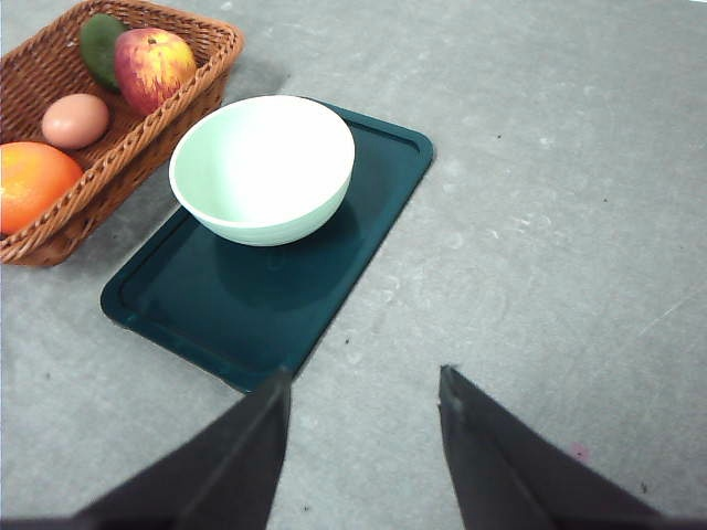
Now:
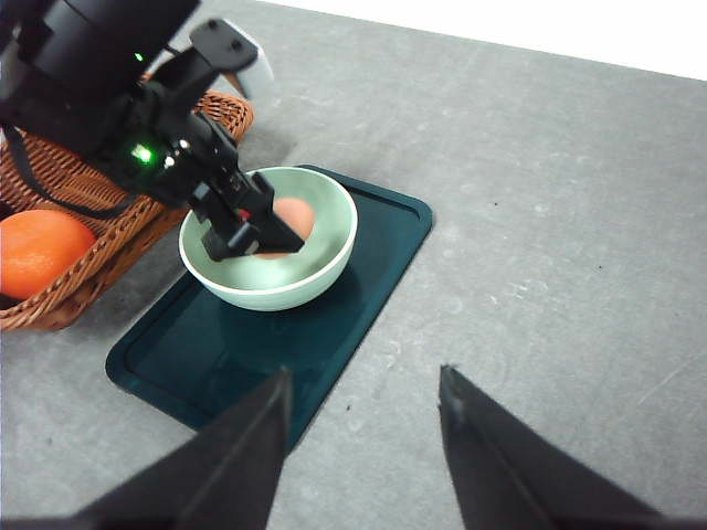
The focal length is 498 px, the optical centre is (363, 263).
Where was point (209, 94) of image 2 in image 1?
[197, 20]
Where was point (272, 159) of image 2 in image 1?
[264, 91]
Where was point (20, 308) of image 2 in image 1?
[8, 242]
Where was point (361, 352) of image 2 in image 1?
[360, 287]
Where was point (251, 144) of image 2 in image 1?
[242, 75]
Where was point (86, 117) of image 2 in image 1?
moved
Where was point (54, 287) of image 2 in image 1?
[43, 221]
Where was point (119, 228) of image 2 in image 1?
[107, 160]
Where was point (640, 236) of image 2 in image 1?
[647, 169]
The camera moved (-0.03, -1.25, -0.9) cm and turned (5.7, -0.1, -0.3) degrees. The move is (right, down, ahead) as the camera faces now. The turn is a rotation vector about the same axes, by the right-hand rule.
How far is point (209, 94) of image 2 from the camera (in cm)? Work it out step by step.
Same point in image 1: (197, 20)
Lens distortion: small
With the camera's turn undone = (197, 20) rotated by (-5.7, 0.1, 0.3) degrees = (206, 78)
Shift in y = 78 - 94 = -16 px
Pixels from centre = 78 - 263 = -185 px
Depth = (focal length * move down - pixels from centre * move ahead) / shift = (498 * (-1.25) - (-185) * (-0.9)) / (-16) = (-622.5 - 166.5) / (-16) = -789 / (-16) = 49.3 cm
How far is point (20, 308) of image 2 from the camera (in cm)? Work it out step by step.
Same point in image 1: (8, 242)
Lens distortion: small
With the camera's turn undone = (8, 242) rotated by (-5.7, 0.1, 0.3) degrees = (9, 290)
Shift in y = 290 - 308 = -18 px
Pixels from centre = 290 - 263 = 27 px
Depth = (focal length * move down - pixels from centre * move ahead) / shift = (498 * (-1.25) - 27 * (-0.9)) / (-18) = (-622.5 - (-24.3)) / (-18) = -598.2 / (-18) = 33.2 cm
